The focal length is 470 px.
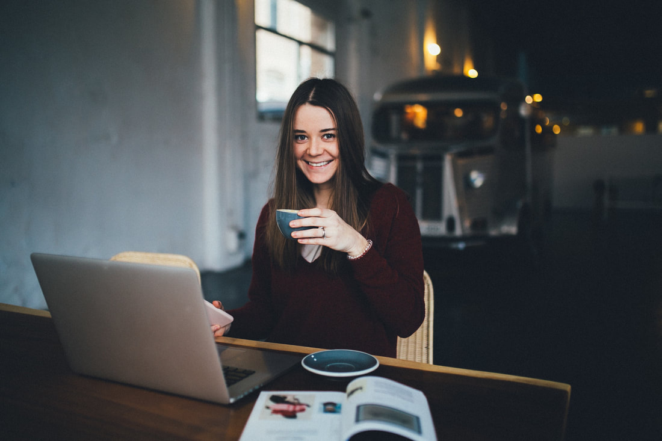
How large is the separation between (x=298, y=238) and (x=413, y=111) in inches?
186

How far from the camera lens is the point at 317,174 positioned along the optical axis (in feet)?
4.23

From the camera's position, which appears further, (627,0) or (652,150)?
(652,150)

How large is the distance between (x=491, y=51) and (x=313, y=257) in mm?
14545

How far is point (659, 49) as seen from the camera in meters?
13.2

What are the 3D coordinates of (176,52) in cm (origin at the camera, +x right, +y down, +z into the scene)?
(-136, -147, 414)

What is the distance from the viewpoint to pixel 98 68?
339cm

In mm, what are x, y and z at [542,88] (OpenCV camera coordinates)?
(7893, -4940, 17609)

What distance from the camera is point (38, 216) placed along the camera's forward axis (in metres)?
3.01

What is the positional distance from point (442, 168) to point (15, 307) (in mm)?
4238

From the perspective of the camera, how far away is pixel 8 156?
110 inches

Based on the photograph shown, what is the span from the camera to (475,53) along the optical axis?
1269 cm

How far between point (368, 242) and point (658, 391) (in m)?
1.97

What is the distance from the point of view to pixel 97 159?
341 cm

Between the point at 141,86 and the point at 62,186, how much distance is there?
1.08 metres

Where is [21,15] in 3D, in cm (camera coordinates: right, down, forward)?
(-185, -123, 283)

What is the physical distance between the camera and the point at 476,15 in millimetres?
12414

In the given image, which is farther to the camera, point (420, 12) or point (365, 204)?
point (420, 12)

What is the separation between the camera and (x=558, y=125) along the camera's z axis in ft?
51.9

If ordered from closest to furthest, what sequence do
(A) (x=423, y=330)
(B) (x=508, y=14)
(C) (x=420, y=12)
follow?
(A) (x=423, y=330), (C) (x=420, y=12), (B) (x=508, y=14)

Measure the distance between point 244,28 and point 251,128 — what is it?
103 centimetres

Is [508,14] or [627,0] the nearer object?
[627,0]

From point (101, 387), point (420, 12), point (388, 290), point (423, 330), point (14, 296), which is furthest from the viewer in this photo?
point (420, 12)
